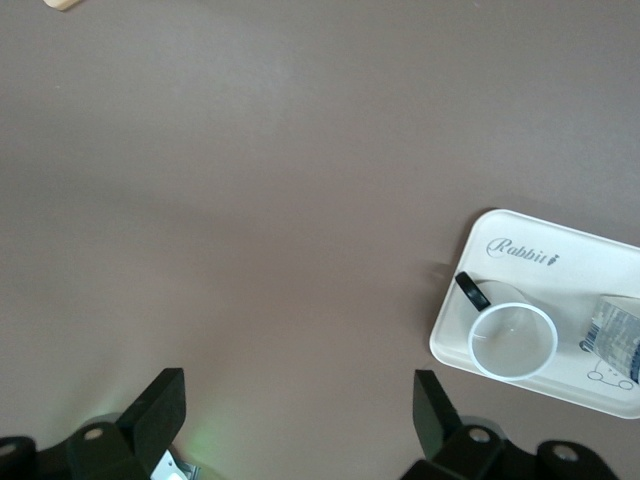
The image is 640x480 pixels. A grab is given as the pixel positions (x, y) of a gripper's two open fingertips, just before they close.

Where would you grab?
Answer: [[452, 325], [482, 323]]

